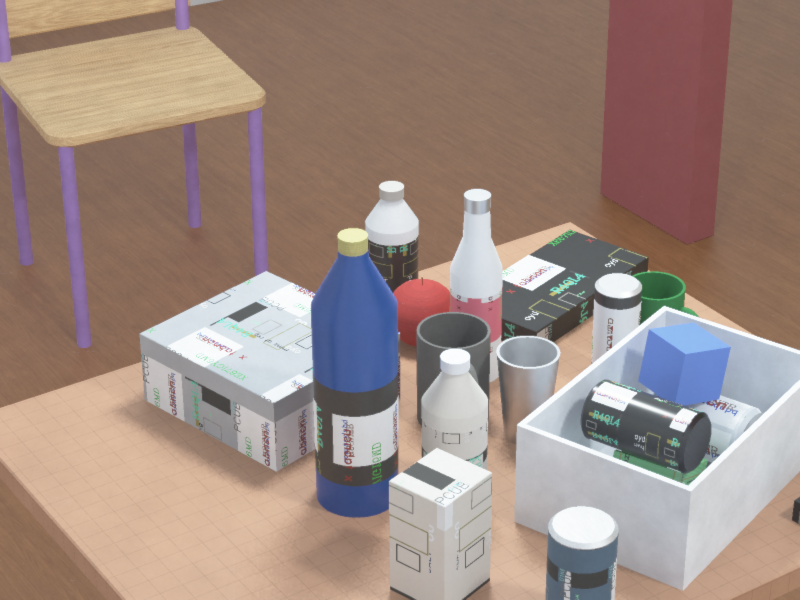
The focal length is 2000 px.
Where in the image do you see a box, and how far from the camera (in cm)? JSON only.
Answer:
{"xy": [560, 284], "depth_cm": 247.1}

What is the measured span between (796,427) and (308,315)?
1.849 ft

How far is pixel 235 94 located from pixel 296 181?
2.389 feet

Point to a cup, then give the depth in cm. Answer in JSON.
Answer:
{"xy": [525, 378], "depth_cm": 216.3}

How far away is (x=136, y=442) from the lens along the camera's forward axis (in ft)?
7.31

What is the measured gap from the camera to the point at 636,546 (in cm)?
200.3

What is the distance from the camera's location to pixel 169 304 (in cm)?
407.5

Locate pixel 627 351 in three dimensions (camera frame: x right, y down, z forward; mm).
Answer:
(248, 56, 2185)

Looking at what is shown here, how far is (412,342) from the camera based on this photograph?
2.38m

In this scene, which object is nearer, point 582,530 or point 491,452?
point 582,530

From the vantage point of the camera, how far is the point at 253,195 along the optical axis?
3.95 meters

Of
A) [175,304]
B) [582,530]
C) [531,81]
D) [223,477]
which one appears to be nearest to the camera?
[582,530]

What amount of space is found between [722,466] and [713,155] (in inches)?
90.84

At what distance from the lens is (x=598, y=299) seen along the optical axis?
2259 millimetres

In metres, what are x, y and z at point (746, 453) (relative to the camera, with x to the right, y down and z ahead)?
(0.350, 0.155, 2.024)

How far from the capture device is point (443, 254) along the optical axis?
167.55 inches

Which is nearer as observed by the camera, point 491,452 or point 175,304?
point 491,452

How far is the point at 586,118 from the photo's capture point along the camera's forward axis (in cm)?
486.0

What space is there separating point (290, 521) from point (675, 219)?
234.1 centimetres
